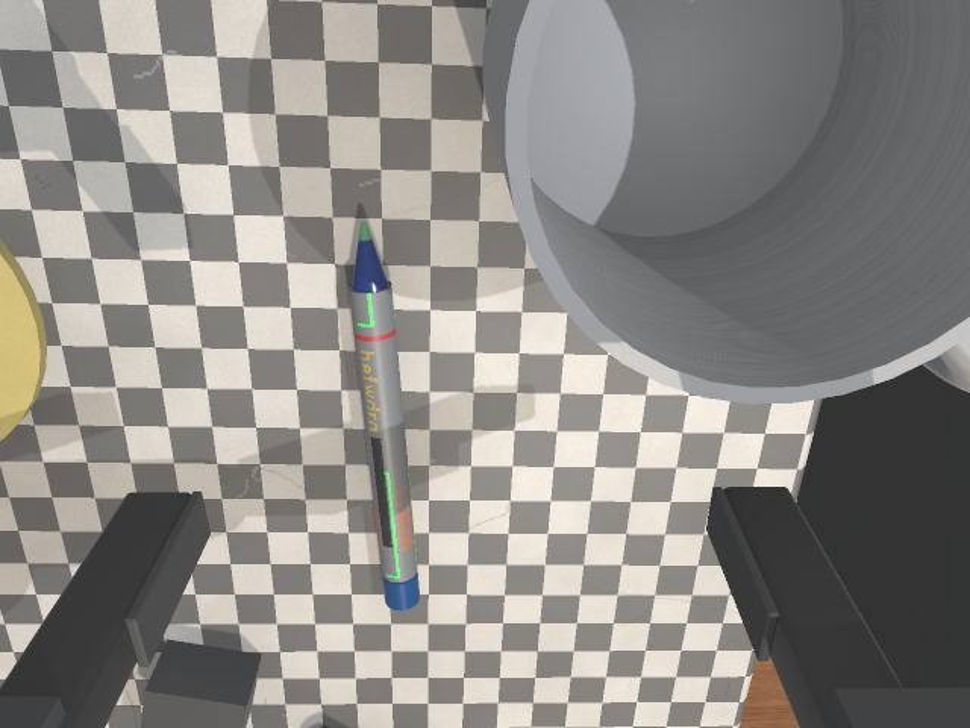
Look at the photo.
- Advance the TCP 50 mm along its approach direction: would it remain short of the surface at x=137, y=251? Return a boolean.
- True
- Does aligning the hand with the marker at x=384, y=423 involve moving right? Return a boolean.
- False
- vertical offset, wrist-cam image, gripper line to the block at x=200, y=687
Reply in plain English.
- In the gripper's own frame, the block at x=200, y=687's up/down displacement from the approach line is 109 mm down.
- The mug at x=744, y=184 sits on which side of the fingers, left or right? Reply in plain English.
- Relative to the end effector, the mug at x=744, y=184 falls on the right.
- how far left or right do the fingers have to go to be in line with the block at x=200, y=687
Reply in plain English.
- The side-to-side move that centers the gripper on the block at x=200, y=687 is 85 mm to the left.
- Self-check: in my camera frame, up or down to aim at the mug at x=744, y=184? Reply in plain English.
- For the fingers to point right at the mug at x=744, y=184, the wrist-cam view says move up.
- Would moving the gripper 100 mm in its pointing direction leave it still before the marker at x=384, y=423? Return a boolean.
- False
